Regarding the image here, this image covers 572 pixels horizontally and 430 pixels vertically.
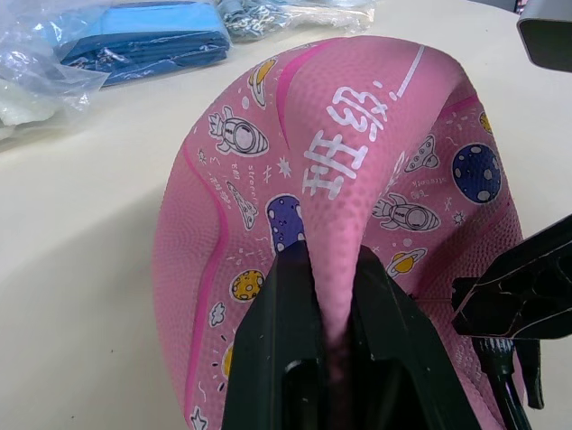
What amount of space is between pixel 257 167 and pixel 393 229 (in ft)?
0.23

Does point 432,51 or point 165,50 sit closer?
point 432,51

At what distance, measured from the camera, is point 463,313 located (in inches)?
4.61

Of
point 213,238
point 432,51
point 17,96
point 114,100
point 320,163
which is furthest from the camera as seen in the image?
point 114,100

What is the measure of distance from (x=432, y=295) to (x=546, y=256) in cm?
5.2

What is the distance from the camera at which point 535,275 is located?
4.21 inches

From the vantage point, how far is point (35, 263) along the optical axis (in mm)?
230

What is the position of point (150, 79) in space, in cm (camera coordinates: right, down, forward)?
(-15.2, -15.0, 38.7)

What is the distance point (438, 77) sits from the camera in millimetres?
102

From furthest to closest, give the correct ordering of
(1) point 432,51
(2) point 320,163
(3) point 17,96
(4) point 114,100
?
(4) point 114,100, (3) point 17,96, (1) point 432,51, (2) point 320,163

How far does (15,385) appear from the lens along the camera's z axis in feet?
0.60

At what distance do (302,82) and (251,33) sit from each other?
1.428 feet

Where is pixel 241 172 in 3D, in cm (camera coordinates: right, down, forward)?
(-1.5, -1.4, 12.0)

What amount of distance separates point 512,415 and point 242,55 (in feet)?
1.40

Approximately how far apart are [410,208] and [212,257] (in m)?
0.09

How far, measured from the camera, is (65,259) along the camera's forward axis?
232 mm

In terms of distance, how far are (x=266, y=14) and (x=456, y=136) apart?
0.42m

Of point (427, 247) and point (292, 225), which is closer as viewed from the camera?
point (292, 225)

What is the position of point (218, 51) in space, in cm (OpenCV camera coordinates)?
(-8.0, -19.3, 41.4)

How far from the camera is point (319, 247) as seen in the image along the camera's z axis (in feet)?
0.21

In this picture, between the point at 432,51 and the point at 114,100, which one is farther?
the point at 114,100

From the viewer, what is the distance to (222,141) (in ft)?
0.40

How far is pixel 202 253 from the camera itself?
134mm
